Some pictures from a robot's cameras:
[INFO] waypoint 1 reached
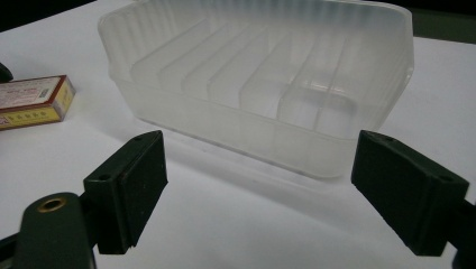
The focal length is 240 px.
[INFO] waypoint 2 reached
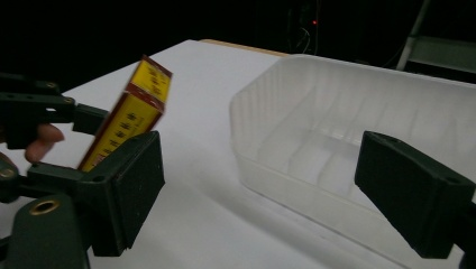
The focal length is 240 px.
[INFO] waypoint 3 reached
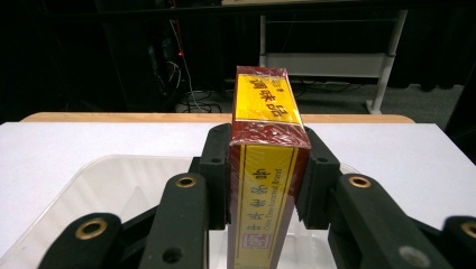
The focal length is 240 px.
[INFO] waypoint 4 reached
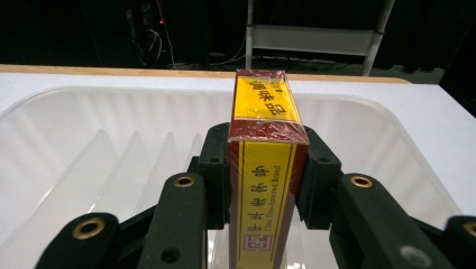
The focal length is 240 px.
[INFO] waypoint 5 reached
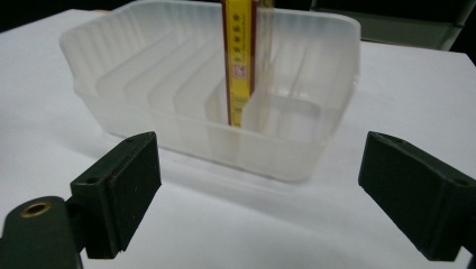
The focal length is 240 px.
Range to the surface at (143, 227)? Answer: 6.9in
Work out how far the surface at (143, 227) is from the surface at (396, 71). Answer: 14.3in
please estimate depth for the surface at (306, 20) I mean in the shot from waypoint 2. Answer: 73.9in
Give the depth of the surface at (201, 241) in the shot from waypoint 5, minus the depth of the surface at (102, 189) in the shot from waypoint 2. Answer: 4.2in
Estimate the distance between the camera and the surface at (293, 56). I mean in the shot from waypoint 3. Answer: 65.0in
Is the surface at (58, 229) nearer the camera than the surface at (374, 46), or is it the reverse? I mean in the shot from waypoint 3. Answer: The surface at (58, 229)
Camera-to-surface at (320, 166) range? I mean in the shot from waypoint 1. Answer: 6.9in
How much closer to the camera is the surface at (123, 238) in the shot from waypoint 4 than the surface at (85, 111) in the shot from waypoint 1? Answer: 7.8in
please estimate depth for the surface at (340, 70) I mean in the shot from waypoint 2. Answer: 10.2in
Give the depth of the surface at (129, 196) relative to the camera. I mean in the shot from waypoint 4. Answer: 8.1in
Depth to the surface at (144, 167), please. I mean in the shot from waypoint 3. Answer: 8.9in
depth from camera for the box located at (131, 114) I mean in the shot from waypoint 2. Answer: 5.1in
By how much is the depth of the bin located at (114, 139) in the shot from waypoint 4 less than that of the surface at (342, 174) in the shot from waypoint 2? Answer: 2.5in
